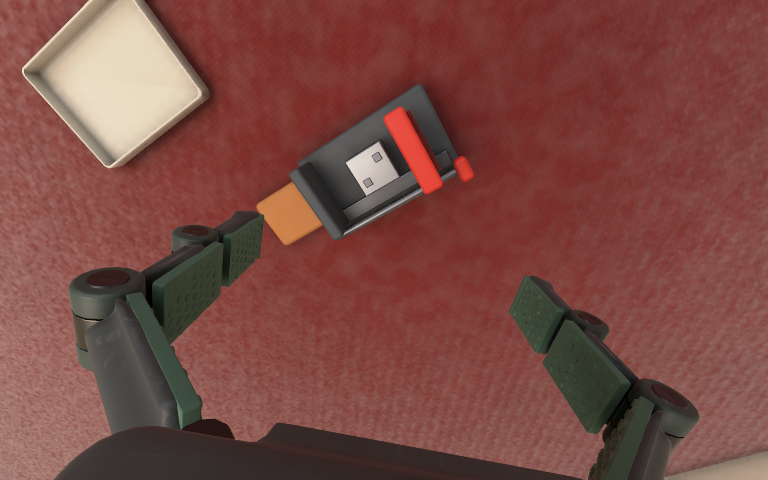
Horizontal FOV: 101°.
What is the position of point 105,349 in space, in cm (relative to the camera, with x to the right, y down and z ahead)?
(-6.6, 2.6, 7.6)

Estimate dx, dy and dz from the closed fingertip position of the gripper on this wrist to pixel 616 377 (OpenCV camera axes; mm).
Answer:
(71, 31, -66)

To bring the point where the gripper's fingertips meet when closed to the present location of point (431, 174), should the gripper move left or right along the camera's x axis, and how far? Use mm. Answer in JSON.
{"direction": "right", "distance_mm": 52}

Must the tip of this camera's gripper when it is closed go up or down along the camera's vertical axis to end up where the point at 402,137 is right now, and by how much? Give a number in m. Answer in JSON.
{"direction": "up", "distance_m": 0.131}

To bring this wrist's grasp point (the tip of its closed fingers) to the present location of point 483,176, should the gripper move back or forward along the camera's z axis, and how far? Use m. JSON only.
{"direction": "forward", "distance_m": 0.352}

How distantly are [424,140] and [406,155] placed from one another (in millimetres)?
52

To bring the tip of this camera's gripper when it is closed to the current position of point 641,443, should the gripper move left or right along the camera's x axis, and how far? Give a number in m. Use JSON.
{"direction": "right", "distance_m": 0.059}

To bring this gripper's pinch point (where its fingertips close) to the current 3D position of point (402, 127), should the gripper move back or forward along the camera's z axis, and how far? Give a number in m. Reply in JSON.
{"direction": "forward", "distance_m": 0.192}

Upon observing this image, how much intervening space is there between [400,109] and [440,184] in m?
0.097

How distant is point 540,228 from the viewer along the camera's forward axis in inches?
21.67

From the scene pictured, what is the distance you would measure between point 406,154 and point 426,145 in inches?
2.05

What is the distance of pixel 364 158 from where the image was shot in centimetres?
44.9

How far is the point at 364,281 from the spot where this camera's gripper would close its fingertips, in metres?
0.448

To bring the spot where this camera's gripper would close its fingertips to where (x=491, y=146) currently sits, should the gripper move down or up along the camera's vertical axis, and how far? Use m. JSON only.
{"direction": "up", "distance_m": 0.161}

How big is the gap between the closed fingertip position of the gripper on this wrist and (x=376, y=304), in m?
0.474

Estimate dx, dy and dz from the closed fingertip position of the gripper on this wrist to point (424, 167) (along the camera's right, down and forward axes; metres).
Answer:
(0.043, -0.099, 0.208)

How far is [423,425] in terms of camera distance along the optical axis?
0.753 metres

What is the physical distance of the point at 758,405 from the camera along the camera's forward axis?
674 mm

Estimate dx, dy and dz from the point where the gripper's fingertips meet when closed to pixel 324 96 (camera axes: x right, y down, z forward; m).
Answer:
(-0.096, -0.233, 0.319)

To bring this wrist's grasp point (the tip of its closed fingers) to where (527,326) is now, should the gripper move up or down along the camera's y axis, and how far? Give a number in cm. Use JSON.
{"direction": "down", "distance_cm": 2.9}
